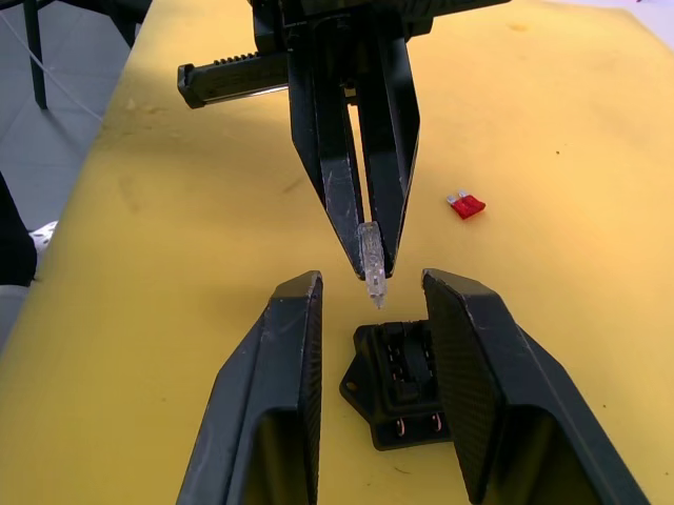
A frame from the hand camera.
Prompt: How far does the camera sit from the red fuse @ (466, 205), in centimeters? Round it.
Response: Around 25 centimeters

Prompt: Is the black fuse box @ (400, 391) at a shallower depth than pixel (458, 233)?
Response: Yes

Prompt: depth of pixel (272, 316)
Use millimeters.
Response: Around 75 millimeters

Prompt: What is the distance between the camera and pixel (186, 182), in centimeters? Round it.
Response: Around 23 centimeters

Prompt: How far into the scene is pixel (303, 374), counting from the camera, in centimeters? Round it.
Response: Around 6 centimeters

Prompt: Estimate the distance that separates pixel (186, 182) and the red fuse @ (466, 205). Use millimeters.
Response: Around 162 millimeters

